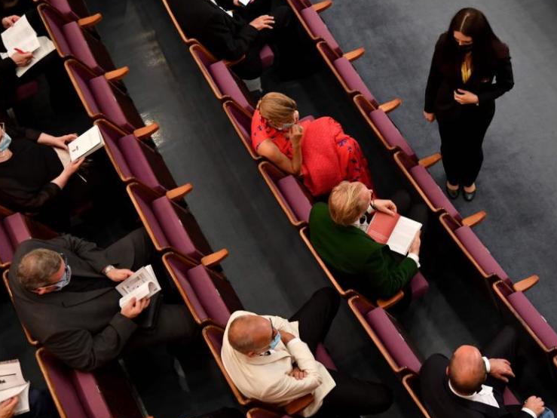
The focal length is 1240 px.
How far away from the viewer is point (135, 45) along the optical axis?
6407 mm

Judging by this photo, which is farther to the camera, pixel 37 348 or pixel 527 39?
pixel 527 39

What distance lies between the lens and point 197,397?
4.66 meters

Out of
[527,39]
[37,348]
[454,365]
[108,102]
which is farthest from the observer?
[527,39]

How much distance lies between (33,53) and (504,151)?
211 centimetres

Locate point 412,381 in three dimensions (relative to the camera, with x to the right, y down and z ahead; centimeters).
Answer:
(40, 52, 371)

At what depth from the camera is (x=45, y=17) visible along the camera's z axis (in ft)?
17.2

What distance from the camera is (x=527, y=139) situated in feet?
18.1

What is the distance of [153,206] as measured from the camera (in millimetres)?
4527

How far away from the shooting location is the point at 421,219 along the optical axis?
439cm

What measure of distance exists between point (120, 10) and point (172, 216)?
8.16 ft

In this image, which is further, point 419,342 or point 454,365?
point 419,342

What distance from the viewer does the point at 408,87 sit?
596 cm

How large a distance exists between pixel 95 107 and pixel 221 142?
37.8 inches

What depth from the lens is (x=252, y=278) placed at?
5084 mm

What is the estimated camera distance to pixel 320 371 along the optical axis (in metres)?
3.81

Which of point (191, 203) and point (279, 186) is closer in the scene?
point (279, 186)

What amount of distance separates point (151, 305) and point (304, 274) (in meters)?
1.09

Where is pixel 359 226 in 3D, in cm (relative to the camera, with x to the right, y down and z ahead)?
(27, 6, 411)

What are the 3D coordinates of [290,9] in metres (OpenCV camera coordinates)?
(0.05, -0.89, 5.55)

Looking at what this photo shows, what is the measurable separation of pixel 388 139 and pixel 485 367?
4.72 ft

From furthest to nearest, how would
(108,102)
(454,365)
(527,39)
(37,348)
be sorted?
(527,39), (108,102), (37,348), (454,365)

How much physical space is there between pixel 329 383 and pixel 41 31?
8.95 ft
